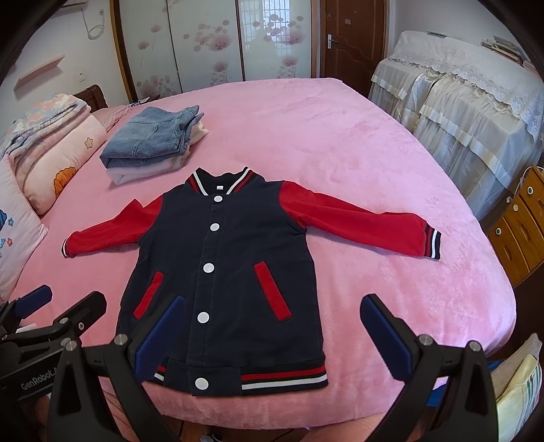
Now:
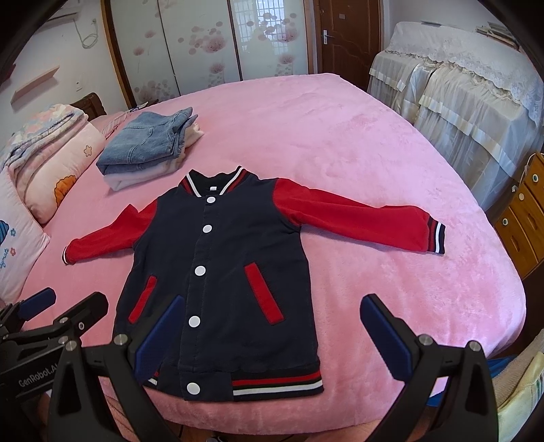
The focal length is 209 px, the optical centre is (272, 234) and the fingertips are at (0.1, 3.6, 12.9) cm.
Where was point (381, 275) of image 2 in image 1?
[380, 277]
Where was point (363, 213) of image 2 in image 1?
[365, 218]
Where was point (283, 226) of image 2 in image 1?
[290, 228]
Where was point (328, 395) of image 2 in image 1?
[331, 388]
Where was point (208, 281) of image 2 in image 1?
[217, 278]
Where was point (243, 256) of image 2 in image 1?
[251, 255]
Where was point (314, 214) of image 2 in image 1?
[319, 217]
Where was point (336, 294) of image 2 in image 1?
[339, 294]
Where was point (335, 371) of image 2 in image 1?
[338, 366]
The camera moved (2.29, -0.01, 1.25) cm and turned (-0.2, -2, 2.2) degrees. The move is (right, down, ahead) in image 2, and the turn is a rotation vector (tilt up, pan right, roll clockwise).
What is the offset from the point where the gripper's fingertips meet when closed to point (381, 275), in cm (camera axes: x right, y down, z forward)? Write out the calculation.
Match in image 1: (380, 277)
Lens distortion: too large to triangulate
Estimated depth ~ 26.8 cm
Right of the camera ~ 15.7 cm
Down from the camera ~ 5.9 cm
From the fingertips = (right, down, depth) - fingertips = (15.7, 5.9, 26.8) - (0.1, 3.6, 12.9) = (15.6, 2.3, 13.9) cm
Between the fingers? no
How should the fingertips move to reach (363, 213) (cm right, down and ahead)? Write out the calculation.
Match in image 1: (365, 218)
Lens distortion: too large to triangulate
Estimated depth ~ 32.0 cm
Right of the camera ~ 15.0 cm
Down from the camera ~ -3.5 cm
From the fingertips = (right, down, depth) - fingertips = (15.0, -3.5, 32.0) - (0.1, 3.6, 12.9) = (14.9, -7.1, 19.1) cm
Between the fingers? no
